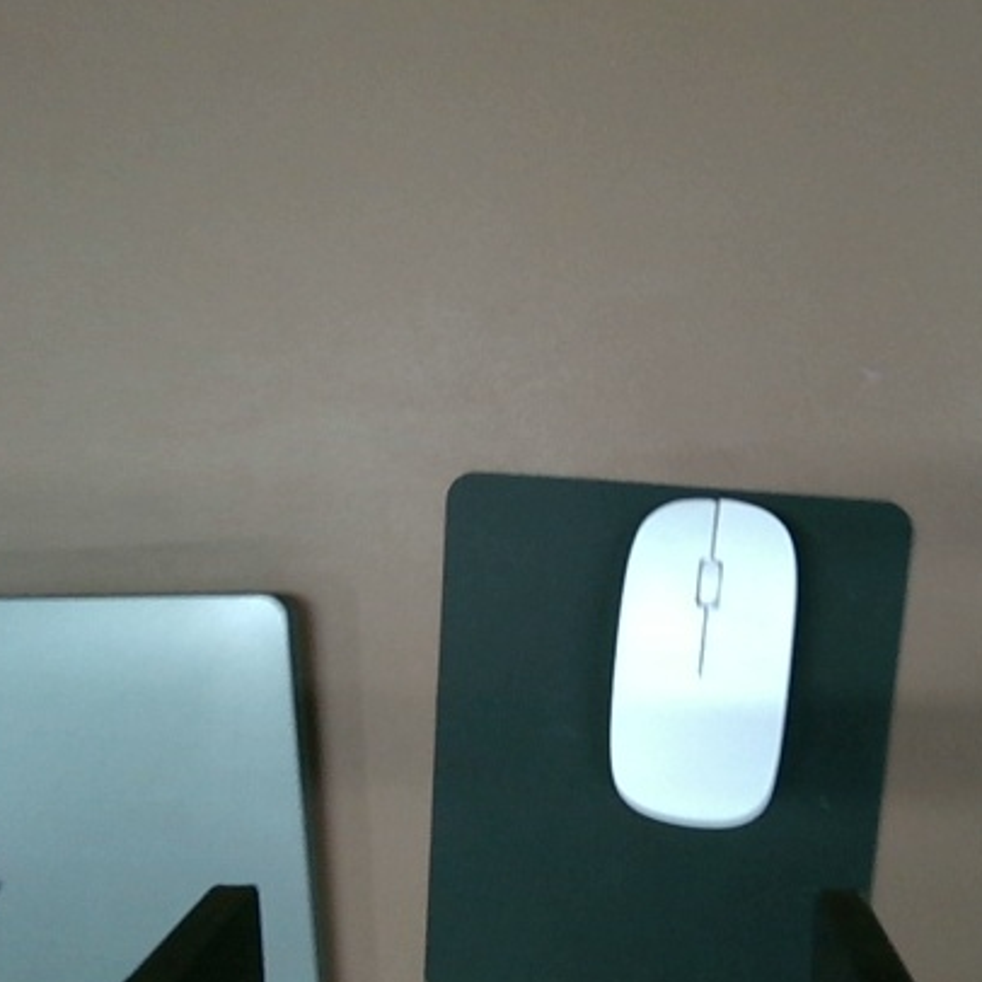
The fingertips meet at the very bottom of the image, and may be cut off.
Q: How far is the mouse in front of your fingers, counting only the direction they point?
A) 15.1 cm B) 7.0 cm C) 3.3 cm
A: A)
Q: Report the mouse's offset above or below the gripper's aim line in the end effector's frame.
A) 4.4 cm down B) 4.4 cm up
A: B)
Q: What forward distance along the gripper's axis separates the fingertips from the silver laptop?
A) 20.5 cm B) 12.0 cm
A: A)
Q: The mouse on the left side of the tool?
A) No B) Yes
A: A)
